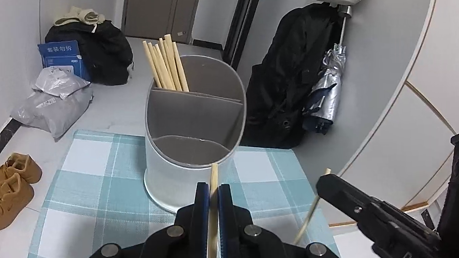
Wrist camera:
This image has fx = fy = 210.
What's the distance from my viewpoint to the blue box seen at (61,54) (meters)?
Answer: Depth: 0.889 meters.
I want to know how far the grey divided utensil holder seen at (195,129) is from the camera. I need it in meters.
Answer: I'd estimate 0.252 meters.
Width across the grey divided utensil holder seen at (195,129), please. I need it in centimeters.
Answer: It's about 10.3 centimeters across.
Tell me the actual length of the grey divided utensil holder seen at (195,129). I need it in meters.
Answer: It's about 0.172 meters long.
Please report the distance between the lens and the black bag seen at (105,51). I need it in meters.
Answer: That's 1.045 meters.
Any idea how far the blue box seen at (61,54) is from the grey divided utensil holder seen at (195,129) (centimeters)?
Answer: My estimate is 114.5 centimeters.
